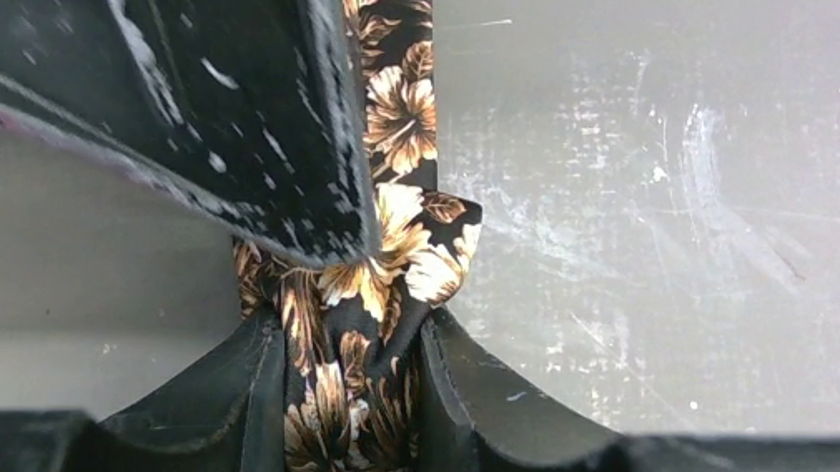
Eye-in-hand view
- the fabric at pixel (351, 318) fingertip range: 1.4 inches.
